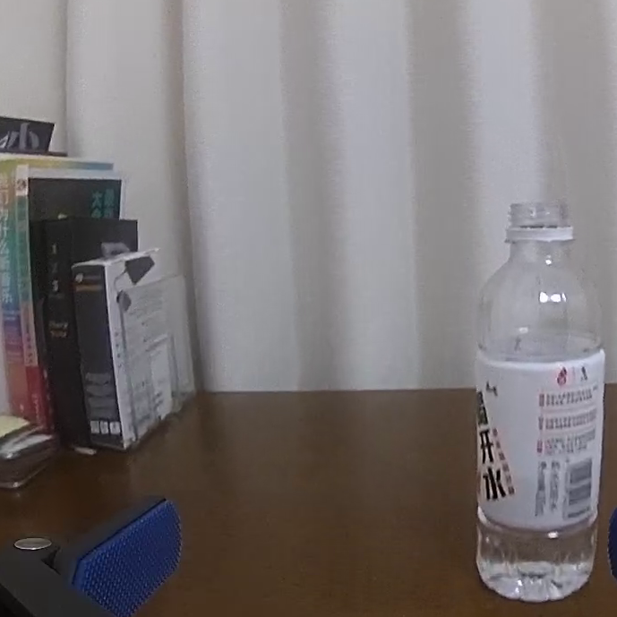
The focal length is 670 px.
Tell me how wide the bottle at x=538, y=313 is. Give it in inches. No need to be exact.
about 2 in
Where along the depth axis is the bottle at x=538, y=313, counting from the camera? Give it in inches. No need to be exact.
about 11 in
